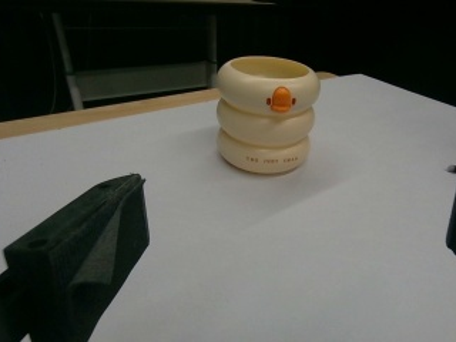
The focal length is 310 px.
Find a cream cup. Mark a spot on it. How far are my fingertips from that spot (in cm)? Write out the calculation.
Where the fingertips would meet: pixel (293, 191), depth ≈ 11.4 cm
Cream cup: pixel (267, 109), depth ≈ 27.4 cm
Forward = object depth - fingertip depth = 27.4 - 11.4 = 16.0 cm
Right of the fingertips ≈ -0.9 cm
Down from the fingertips ≈ -6.3 cm
Straight-line distance = √(forward² + right² + down²) = √(16.0² + (-0.9)² + (-6.3)²) = 17.2 cm
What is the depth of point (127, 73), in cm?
161.0
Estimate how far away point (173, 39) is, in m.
1.68
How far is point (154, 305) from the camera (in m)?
0.19
